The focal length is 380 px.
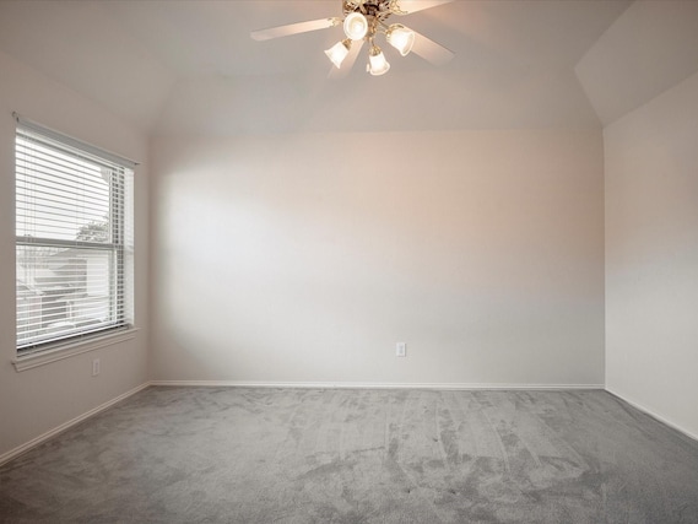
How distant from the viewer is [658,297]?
278 cm

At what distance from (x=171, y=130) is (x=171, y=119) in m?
0.11

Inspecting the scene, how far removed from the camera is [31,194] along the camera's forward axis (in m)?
2.45

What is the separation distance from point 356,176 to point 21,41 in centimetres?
242

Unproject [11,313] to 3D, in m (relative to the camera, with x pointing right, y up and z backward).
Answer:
(-2.02, -0.31, -2.28)

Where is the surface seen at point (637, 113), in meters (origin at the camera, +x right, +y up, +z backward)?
(2.29, 1.18, -2.94)

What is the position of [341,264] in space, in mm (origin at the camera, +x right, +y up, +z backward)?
(-66, -23, -3519)

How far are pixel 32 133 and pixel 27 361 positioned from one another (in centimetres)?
145

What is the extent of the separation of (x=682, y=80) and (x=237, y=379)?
4.17 m

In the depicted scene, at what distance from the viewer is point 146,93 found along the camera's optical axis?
123 inches

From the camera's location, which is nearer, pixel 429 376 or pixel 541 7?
pixel 541 7

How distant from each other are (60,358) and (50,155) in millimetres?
1395

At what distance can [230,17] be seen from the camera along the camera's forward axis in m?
2.44

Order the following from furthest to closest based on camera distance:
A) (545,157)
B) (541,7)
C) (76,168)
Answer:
(545,157) → (76,168) → (541,7)

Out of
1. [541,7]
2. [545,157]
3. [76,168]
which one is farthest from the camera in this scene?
[545,157]

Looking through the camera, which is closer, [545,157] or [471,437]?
[471,437]

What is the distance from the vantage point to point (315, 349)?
11.6ft

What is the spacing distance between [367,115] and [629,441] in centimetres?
312

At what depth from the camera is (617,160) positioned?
3.19 meters

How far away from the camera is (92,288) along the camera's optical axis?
2960 mm

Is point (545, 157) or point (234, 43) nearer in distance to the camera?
point (234, 43)

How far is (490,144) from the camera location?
135 inches

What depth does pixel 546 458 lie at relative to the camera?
219cm
